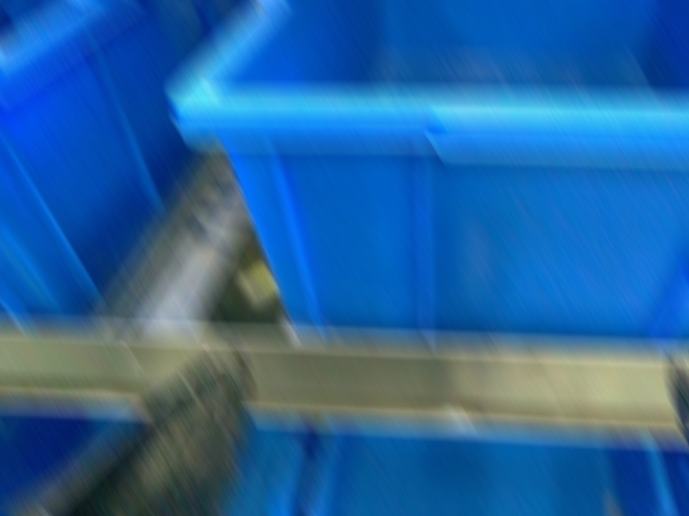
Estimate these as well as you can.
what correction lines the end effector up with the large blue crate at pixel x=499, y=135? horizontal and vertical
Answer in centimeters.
right by 2.3 cm; up by 0.9 cm
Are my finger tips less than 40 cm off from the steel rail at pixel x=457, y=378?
yes
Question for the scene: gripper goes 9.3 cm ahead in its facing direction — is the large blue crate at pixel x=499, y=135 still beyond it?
yes
